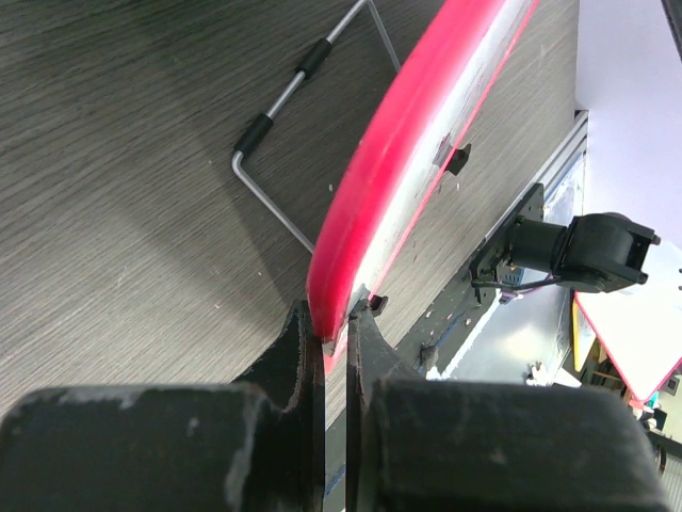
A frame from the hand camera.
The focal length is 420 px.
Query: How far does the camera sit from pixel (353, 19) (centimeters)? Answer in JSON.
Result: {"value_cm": 27.9}
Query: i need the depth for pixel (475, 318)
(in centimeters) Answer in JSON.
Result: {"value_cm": 54.2}
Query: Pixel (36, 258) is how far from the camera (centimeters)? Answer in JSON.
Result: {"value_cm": 18.1}
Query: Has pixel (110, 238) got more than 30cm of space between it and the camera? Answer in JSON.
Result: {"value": false}
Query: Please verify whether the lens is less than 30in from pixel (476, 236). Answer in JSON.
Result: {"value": true}
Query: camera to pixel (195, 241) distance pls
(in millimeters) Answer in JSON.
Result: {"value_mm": 234}
